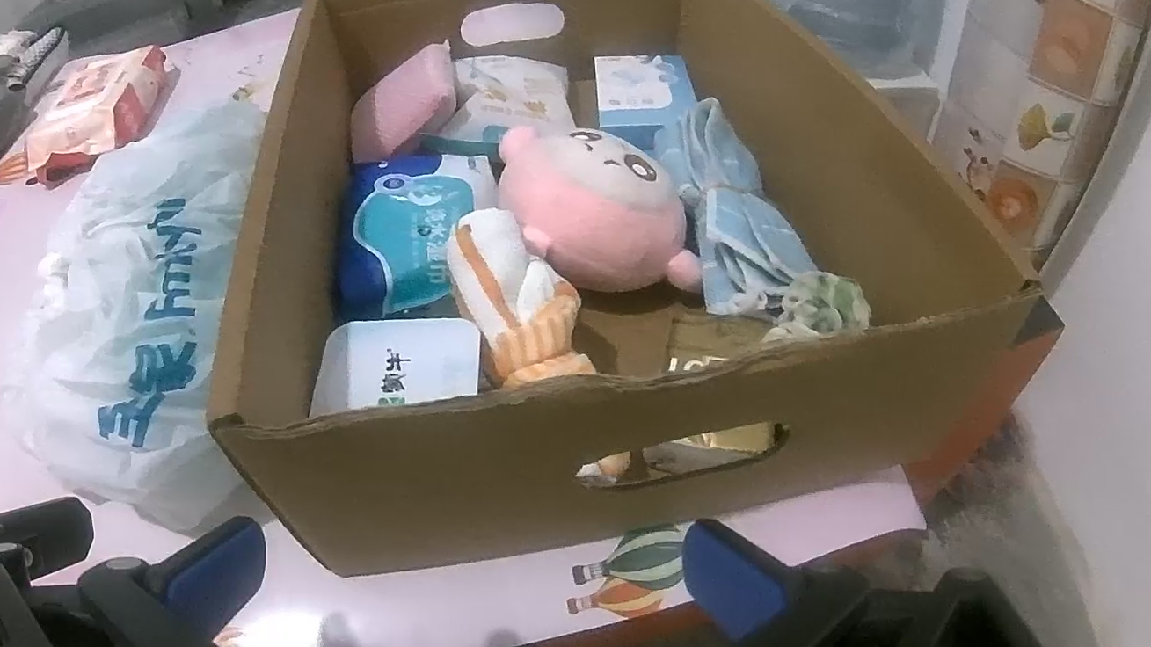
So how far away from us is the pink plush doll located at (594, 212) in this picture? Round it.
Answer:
Approximately 0.28 meters.
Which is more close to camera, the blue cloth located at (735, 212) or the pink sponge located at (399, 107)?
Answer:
The blue cloth.
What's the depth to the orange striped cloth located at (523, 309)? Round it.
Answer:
Approximately 0.26 meters.
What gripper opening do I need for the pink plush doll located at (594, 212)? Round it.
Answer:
Approximately 0.09 meters.
